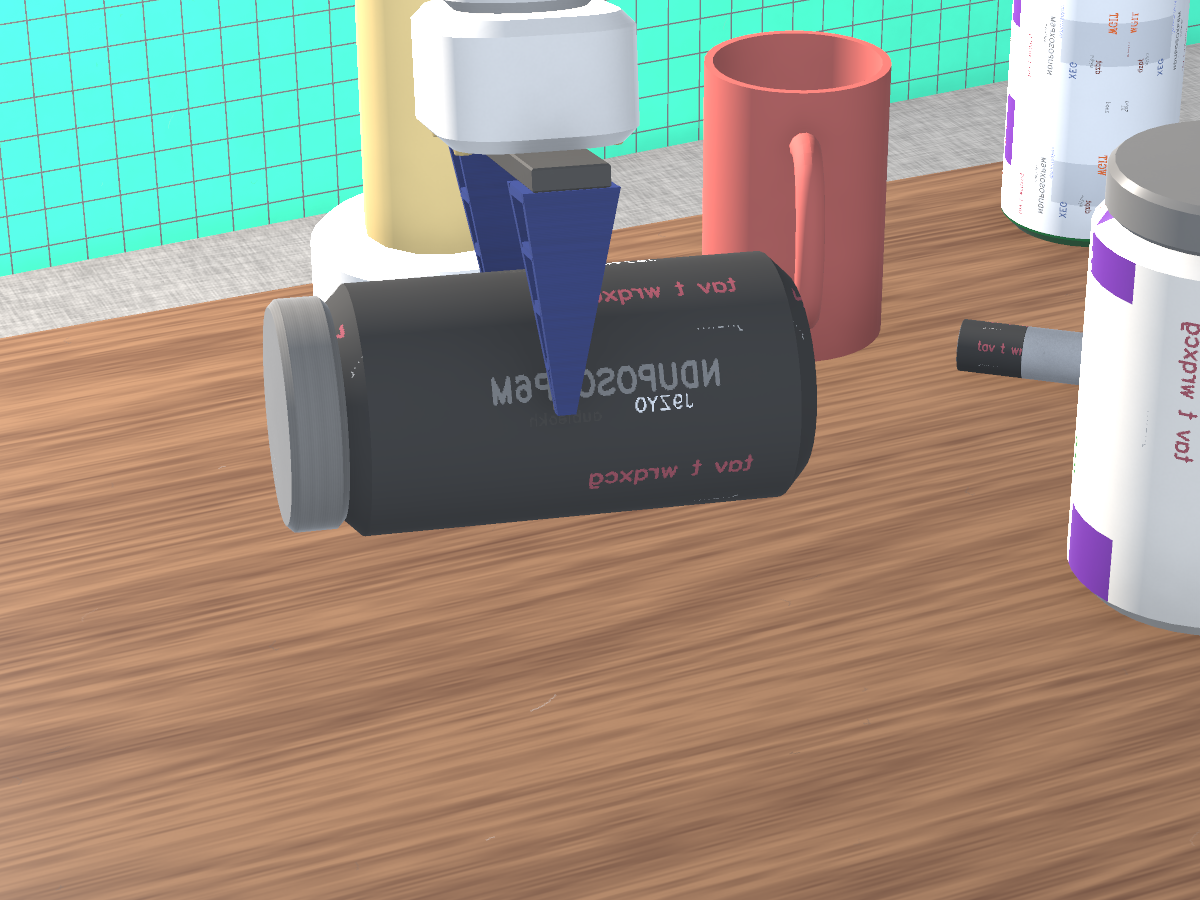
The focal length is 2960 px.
i need the depth for the point at (x=364, y=439)
Reply in plain English.
From where the picture was taken, the point at (x=364, y=439) is about 749 millimeters away.
Give me the depth of the jar @ (x=484, y=424). Reply in plain English.
From the viewpoint of this photo, the jar @ (x=484, y=424) is 753 millimeters away.
Estimate the distance between the camera and the point at (x=1083, y=280). Reply in plain English.
From the viewpoint of this photo, the point at (x=1083, y=280) is 1109 millimeters away.
